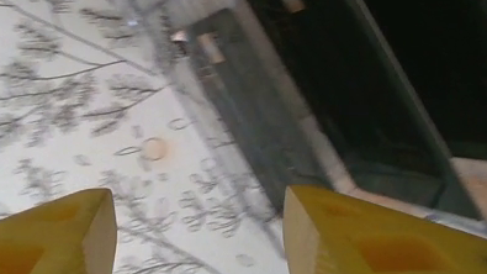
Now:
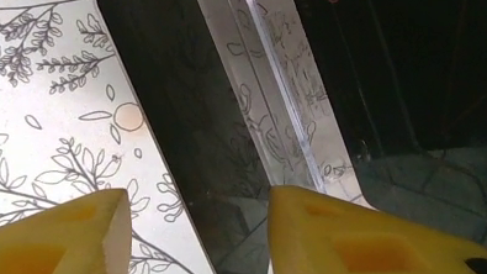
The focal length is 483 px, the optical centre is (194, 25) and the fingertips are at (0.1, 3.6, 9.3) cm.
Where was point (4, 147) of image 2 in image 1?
[63, 182]
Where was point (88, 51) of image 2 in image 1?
[118, 102]
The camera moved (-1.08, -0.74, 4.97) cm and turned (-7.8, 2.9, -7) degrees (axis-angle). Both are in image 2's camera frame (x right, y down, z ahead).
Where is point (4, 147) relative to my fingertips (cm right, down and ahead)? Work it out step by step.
Match in image 1: (63, 182)
Lens distortion: small
Without the rotation = (63, 182) rotated by (7.8, -2.9, 7) degrees = (27, 96)
Shift in y = 96 − 147 = -51 px
Pixels from centre = 96 − 25 = 71 px
Depth = (focal length × move down − pixels from centre × move ahead) / shift = (483 × (-0.74) − 71 × 4.97) / (-51) = (-357.42 − 352.87) / (-51) = -710.29 / (-51) = 13.9 cm
Right of the camera = (x − centre x) × depth / focal length = (4 − 194) × 13.9 / 483 = -5.5 cm
Down from the camera = (y − centre y) × depth / focal length = (147 − 25) × 13.9 / 483 = 3.5 cm
Offset = (right, down, depth) − fingertips = (-5.5, 3.5, 13.9) − (0.1, 3.6, 9.3) = (-5.6, -0.1, 4.6) cm
Between the fingers? no
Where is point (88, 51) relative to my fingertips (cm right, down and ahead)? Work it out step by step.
Match in image 1: (118, 102)
Lens distortion: small
Without the rotation = (118, 102) rotated by (7.8, -2.9, 7) degrees = (89, 25)
Shift in y = 25 − 51 = -26 px
Pixels from centre = 25 − 25 = 0 px
Depth = (focal length × move down − pixels from centre × move ahead) / shift = (483 × (-0.74) − 0 × 4.97) / (-26) = (-357.42 − 0) / (-26) = -357.42 / (-26) = 13.7 cm
Right of the camera = (x − centre x) × depth / focal length = (88 − 194) × 13.7 / 483 = -3.0 cm
Down from the camera = (y − centre y) × depth / focal length = (51 − 25) × 13.7 / 483 = 0.7 cm
Offset = (right, down, depth) − fingertips = (-3.0, 0.7, 13.7) − (0.1, 3.6, 9.3) = (-3.1, -2.9, 4.4) cm
Between the fingers? no
